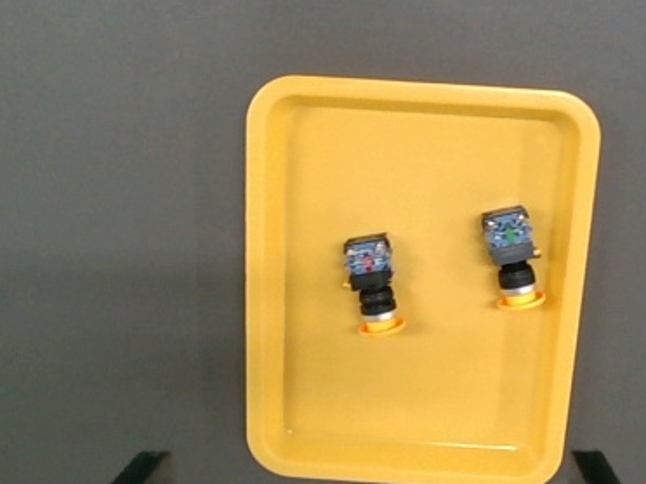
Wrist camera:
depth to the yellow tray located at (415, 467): 57cm.
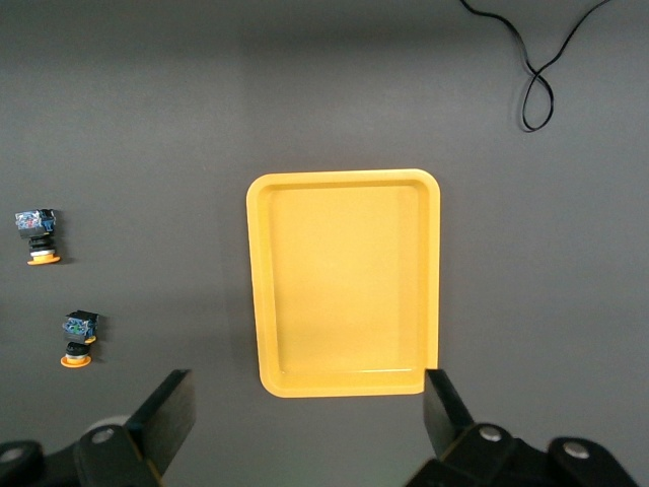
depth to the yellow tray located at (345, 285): 58cm.
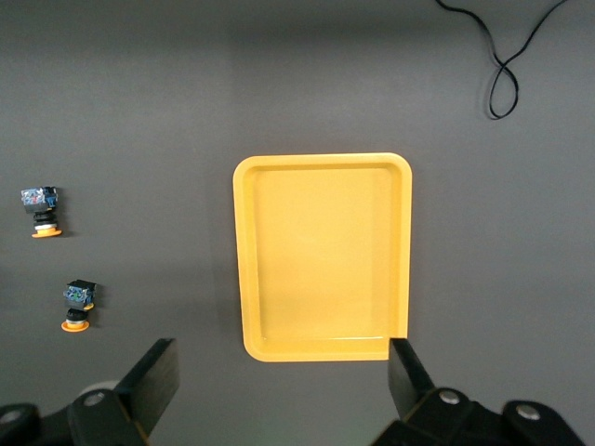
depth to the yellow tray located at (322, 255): 58cm.
